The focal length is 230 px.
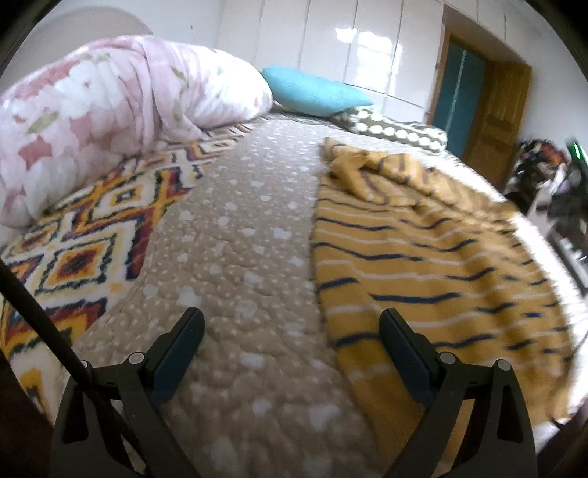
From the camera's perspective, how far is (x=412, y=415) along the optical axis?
2.77 inches

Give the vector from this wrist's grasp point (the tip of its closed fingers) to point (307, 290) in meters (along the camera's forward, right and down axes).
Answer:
(0.022, 0.010, -0.005)

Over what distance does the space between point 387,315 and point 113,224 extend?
0.259 meters

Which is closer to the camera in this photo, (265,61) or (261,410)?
(261,410)

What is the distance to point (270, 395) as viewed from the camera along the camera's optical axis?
0.089 meters

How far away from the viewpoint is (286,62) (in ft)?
5.200

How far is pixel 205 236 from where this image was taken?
7.16 inches

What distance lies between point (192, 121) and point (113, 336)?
46.9 centimetres

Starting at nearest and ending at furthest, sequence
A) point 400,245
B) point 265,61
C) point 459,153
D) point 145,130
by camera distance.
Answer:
point 400,245 < point 145,130 < point 265,61 < point 459,153

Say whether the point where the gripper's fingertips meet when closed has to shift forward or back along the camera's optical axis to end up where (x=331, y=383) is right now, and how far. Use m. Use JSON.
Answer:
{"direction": "back", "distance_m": 0.031}

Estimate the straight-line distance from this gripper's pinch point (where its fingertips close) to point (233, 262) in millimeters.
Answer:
59

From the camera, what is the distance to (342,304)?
0.126 m

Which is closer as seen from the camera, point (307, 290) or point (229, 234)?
point (307, 290)

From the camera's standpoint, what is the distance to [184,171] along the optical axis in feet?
0.954

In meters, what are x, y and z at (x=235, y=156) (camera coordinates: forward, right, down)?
(0.343, -0.094, -0.149)

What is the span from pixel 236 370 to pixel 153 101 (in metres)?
0.421

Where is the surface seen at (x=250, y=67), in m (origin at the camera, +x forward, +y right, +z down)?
(0.522, -0.129, -0.548)

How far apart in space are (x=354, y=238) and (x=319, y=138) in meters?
0.425

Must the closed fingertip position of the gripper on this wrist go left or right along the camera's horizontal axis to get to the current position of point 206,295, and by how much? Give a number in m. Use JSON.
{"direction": "left", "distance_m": 0.054}

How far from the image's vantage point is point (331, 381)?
10.0 cm

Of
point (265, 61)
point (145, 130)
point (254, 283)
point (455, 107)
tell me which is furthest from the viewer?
point (455, 107)

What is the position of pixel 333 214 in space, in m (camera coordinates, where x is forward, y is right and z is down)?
(0.225, 0.041, -0.032)

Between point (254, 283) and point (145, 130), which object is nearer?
point (254, 283)

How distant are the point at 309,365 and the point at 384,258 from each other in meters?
0.110

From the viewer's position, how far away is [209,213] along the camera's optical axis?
208 millimetres

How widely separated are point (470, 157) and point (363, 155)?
132.19 inches

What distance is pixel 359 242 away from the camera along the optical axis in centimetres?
19.2
